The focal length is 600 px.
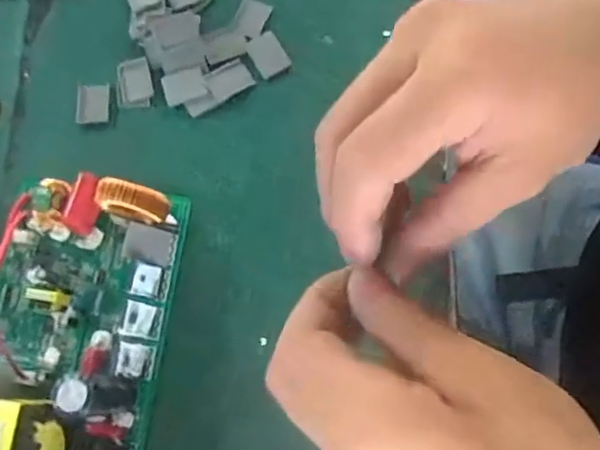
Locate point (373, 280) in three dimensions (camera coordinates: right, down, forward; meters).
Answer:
(0.026, 0.020, 0.218)

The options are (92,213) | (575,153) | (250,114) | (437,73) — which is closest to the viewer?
(437,73)

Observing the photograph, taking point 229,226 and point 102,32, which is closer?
point 229,226

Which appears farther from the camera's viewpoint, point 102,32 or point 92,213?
point 102,32

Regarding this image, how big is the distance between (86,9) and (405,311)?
274 millimetres

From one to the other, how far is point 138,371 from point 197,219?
84mm

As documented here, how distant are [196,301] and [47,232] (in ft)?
0.293

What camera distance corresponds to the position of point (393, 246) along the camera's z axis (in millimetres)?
220

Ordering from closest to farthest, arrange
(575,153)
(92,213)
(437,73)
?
(437,73) < (575,153) < (92,213)

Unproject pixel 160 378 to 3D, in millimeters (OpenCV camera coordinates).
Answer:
(-69, 76, 298)

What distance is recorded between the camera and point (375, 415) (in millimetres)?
187

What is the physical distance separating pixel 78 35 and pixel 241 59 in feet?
0.327

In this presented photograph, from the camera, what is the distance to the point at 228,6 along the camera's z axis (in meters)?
0.358

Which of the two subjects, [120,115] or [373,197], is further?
[120,115]

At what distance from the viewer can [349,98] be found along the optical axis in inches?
7.97

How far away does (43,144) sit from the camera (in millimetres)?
342

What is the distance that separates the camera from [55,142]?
0.342 m

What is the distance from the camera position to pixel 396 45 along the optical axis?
197 mm

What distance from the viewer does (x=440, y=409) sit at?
7.36 inches

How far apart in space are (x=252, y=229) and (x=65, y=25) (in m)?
0.170

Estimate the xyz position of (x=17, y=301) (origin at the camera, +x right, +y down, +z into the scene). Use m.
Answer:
(-0.147, 0.040, 0.313)

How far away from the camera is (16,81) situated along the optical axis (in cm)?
35.3
